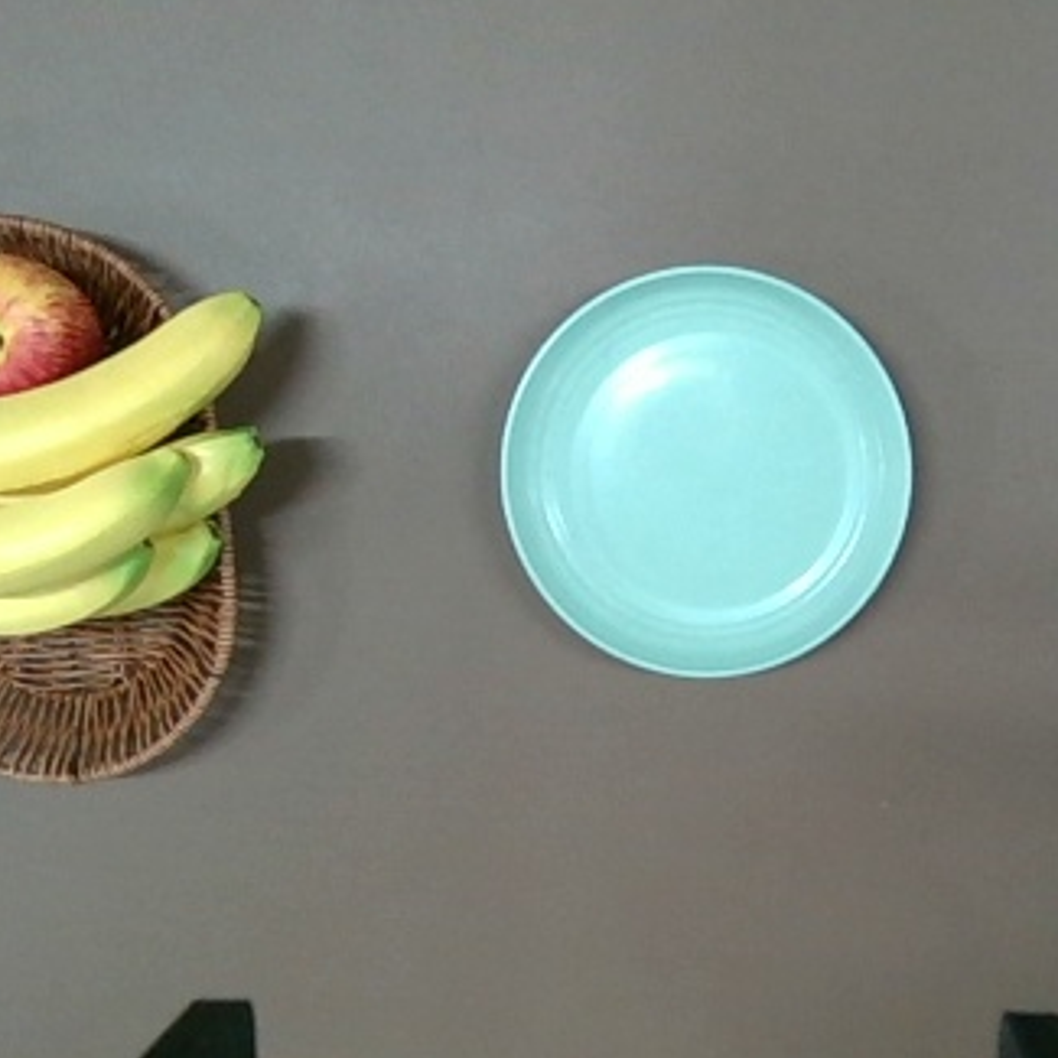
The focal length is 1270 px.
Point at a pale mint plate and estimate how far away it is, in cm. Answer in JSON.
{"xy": [704, 473], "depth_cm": 63.1}
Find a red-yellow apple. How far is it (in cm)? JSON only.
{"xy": [8, 327], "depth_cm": 56.1}
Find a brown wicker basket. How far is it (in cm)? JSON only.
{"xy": [47, 708], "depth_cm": 65.7}
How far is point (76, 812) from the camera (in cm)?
68.1
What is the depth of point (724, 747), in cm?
66.1
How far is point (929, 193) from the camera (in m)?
0.608
